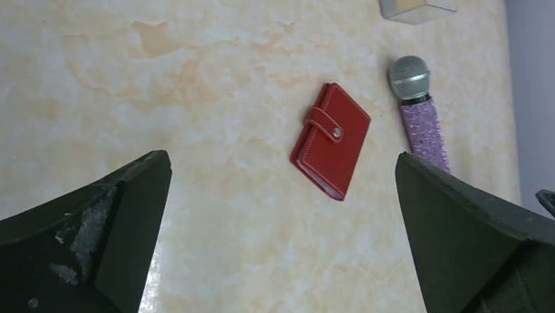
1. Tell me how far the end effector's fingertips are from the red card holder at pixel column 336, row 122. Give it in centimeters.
27.0 cm
